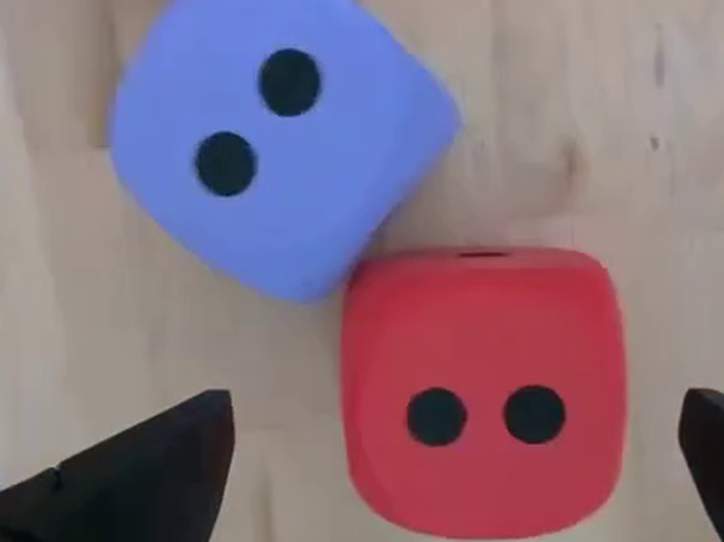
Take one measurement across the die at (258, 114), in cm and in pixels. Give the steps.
Real span: about 7.6 cm
Endpoints: (152, 30), (385, 214)
Span in pixels = sqrt((385 - 152)^2 + (214 - 30)^2) = 297 px
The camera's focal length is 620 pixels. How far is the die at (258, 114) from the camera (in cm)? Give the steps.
Depth = focal length * real span / span in pixels = 620 * 7.6 / 297 = 15.9 cm
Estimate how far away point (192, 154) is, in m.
0.161
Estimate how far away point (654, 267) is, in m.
0.243
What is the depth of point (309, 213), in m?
0.167
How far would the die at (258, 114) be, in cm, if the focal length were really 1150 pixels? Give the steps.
Depth = focal length * real span / span in pixels = 1150 * 7.6 / 297 = 29.4 cm
